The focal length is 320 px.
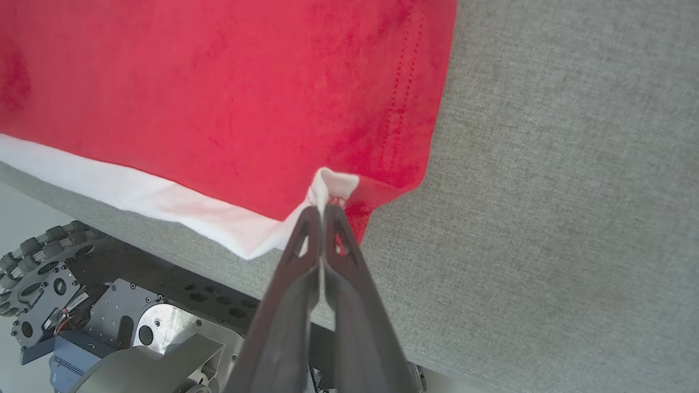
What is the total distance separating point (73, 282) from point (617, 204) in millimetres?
564

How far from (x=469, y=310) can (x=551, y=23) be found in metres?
0.123

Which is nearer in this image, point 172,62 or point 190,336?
point 172,62

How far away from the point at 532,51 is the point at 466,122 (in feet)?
0.119

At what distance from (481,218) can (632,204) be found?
0.057m

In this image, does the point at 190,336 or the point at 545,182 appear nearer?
the point at 545,182

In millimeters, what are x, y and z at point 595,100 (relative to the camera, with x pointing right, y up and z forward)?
(96, 37, 128)

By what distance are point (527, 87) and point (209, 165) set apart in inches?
5.85

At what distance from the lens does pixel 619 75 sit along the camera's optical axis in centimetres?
12.6

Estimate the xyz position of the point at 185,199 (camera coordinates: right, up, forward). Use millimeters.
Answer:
(-87, -2, 164)

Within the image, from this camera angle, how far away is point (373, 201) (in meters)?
0.141

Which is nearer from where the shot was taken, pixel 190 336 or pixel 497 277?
pixel 497 277

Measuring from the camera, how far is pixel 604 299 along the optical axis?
0.437 feet

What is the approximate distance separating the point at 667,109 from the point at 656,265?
0.061 meters

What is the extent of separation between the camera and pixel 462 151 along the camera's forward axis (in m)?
0.138

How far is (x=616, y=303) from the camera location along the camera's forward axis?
132 mm

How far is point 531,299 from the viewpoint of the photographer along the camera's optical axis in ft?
0.455

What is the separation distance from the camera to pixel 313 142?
15.0 centimetres

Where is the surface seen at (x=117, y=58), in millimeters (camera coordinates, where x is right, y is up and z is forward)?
(-119, 71, 158)

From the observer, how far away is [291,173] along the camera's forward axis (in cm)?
15.4

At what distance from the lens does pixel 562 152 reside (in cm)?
13.2
